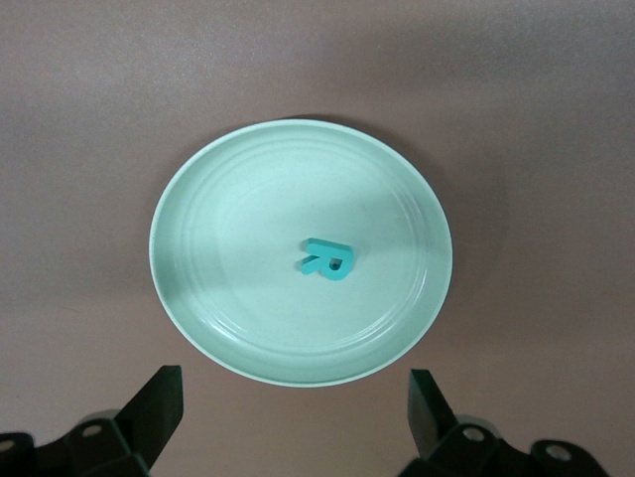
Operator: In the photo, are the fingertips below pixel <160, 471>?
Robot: no
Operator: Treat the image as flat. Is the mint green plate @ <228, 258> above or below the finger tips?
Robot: above
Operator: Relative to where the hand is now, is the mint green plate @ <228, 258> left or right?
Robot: left
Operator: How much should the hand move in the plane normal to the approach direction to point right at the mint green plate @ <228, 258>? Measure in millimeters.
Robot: 56 millimeters left; 41 millimeters up
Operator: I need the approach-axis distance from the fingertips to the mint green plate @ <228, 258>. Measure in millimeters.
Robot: 117 millimeters
